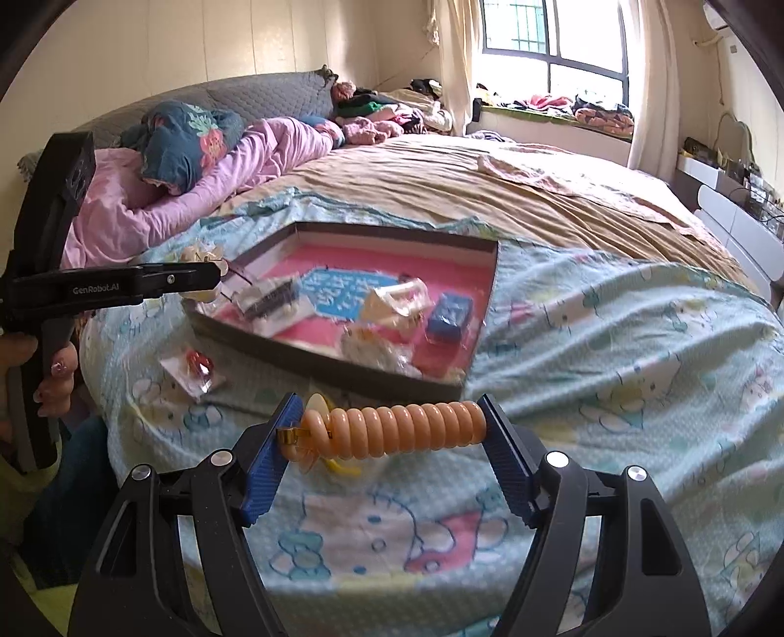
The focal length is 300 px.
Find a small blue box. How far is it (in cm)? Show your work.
Position in the image: (449, 311)
Opposite edges: (430, 312), (468, 326)
Span in the image = √((468 - 430)² + (326 - 312)²) = 40 px
True span ≈ 3.3 cm
Depth = focal length · true span / span in the image = 300 · 3.3 / 40 = 24.8 cm
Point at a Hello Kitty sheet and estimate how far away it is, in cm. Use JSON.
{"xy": [613, 373], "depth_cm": 18.5}
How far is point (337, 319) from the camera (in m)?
0.289
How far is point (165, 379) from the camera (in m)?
0.234
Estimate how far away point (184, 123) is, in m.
0.489
